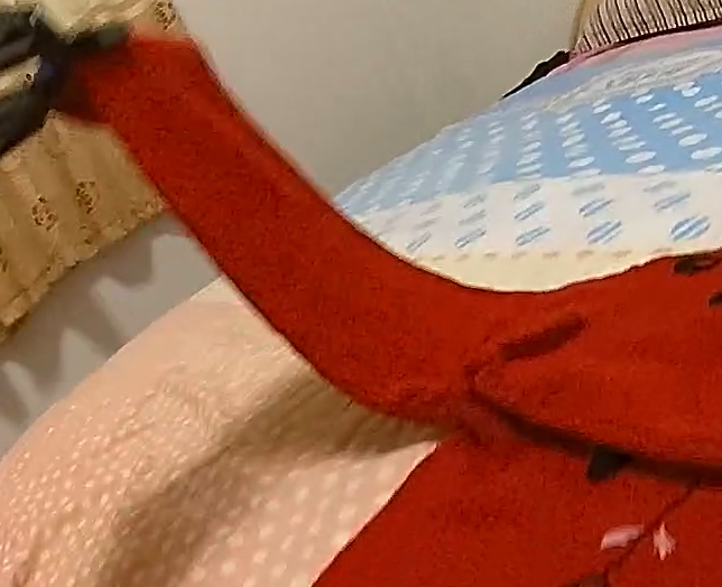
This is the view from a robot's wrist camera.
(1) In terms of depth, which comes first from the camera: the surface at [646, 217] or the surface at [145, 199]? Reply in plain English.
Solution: Should be the surface at [646, 217].
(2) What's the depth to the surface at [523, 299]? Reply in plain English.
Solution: Roughly 16.2 inches from the viewpoint.
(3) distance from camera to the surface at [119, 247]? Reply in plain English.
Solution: Around 71.9 inches.
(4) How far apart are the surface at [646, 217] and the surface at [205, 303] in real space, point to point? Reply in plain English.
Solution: Somewhere around 25.5 inches.
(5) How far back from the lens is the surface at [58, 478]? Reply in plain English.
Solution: That's 25.5 inches.
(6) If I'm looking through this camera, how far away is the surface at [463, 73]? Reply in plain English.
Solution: Depth: 94.4 inches.
